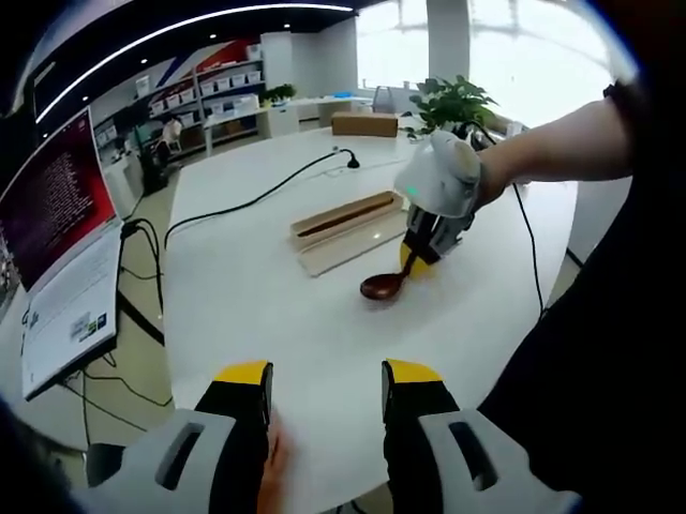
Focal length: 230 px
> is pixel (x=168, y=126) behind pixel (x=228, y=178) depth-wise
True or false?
true
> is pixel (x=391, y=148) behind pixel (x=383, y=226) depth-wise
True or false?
true
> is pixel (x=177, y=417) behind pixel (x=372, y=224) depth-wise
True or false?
false
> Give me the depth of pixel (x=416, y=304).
It's roughly 29 cm from the lens.
